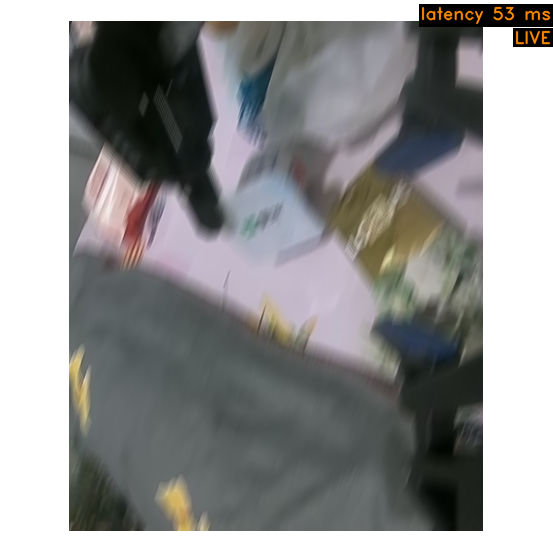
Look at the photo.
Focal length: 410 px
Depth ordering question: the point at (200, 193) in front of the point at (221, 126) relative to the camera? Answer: Yep.
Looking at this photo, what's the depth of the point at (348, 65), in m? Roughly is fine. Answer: Approximately 0.23 meters.
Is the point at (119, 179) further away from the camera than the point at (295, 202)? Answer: Yep.
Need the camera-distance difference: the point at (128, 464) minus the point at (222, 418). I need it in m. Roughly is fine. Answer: The gap is 0.05 meters.
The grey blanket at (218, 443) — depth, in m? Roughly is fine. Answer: 0.24 meters, roughly.
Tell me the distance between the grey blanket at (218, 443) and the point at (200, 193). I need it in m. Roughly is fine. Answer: It comes to 0.15 meters.
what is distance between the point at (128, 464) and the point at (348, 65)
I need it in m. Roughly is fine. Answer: Estimated: 0.34 meters.
